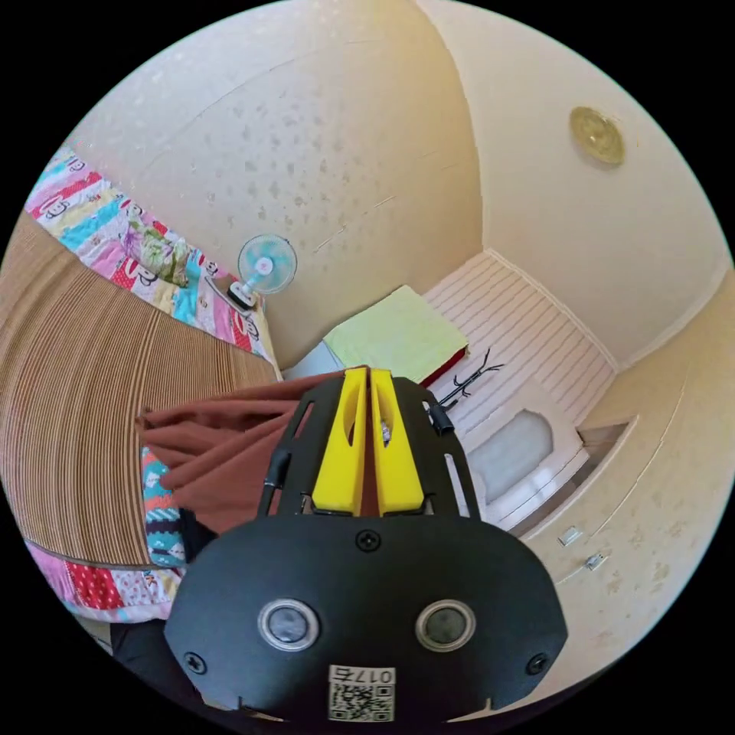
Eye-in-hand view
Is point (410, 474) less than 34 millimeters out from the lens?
No.

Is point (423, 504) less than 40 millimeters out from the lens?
No.

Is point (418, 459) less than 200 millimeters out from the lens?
Yes.

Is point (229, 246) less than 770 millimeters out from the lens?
No.

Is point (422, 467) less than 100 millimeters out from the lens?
Yes.

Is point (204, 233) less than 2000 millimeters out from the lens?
Yes.

